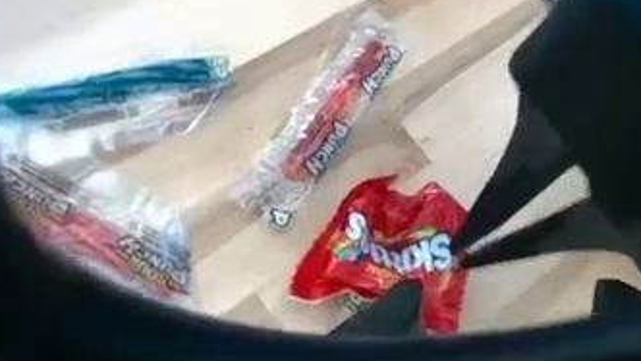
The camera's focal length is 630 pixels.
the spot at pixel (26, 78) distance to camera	28.1 centimetres
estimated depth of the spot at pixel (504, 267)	28.4 centimetres
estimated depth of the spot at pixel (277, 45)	30.6 centimetres
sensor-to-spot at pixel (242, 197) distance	27.7 centimetres
